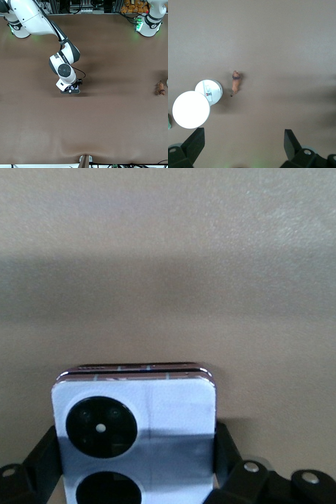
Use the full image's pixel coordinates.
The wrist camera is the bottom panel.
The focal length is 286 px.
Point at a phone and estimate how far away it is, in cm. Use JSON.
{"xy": [134, 434], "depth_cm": 12.5}
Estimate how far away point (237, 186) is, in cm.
11.6
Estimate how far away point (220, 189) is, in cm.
11.7
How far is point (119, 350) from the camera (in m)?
0.135
